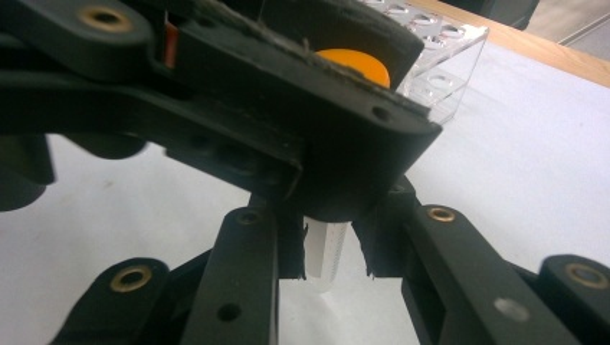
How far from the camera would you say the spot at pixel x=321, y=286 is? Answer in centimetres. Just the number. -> 15.8
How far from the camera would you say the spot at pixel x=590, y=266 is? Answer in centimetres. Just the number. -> 6.1
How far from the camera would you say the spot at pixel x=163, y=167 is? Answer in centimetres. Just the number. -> 22.8
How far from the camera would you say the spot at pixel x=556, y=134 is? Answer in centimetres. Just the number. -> 24.2
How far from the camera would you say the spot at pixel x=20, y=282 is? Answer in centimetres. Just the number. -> 17.3
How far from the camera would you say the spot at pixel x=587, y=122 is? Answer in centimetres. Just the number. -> 25.0
